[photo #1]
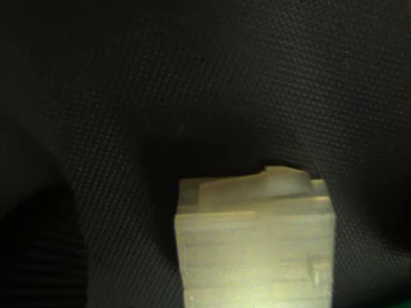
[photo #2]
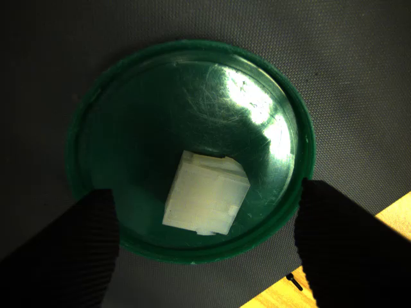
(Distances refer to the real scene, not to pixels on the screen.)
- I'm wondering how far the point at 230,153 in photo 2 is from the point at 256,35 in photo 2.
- About 11.1 cm, straight-line.
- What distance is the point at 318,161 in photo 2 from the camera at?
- Looks like 13.7 cm.
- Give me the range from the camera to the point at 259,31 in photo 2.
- Around 11.1 cm.
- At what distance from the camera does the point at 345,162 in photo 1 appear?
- It's roughly 9.3 cm from the lens.
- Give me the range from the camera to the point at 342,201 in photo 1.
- I'd say 9.4 cm.
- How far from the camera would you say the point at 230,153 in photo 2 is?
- Depth: 12.9 cm.
